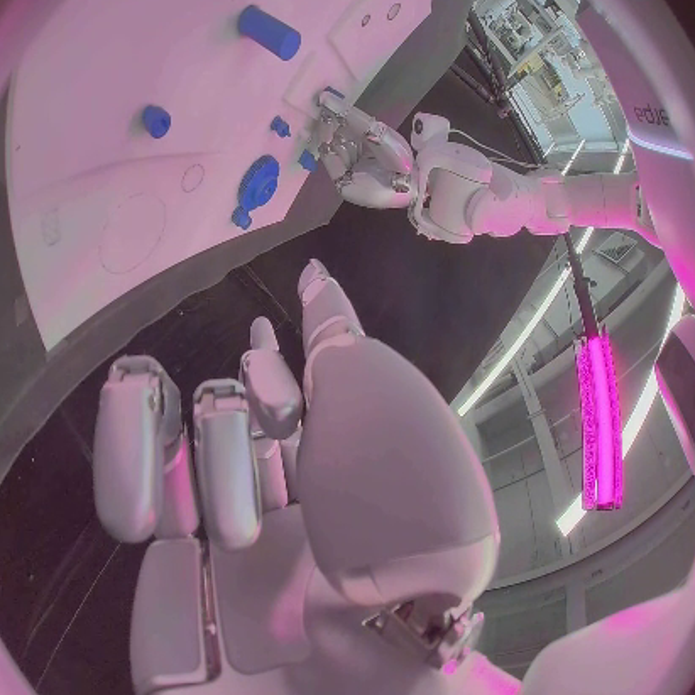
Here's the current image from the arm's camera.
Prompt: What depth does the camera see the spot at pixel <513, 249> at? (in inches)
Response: 43.7 inches or so.

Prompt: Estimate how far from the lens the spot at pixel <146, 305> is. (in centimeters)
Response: The camera is 19.2 centimeters from the spot at pixel <146, 305>.

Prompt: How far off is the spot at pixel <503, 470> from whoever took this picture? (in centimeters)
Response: About 223.1 centimeters.

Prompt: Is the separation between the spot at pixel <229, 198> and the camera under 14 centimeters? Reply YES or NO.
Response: NO

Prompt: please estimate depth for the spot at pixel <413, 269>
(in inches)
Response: About 43.3 inches.

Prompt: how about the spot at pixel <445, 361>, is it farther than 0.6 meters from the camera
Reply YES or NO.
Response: YES

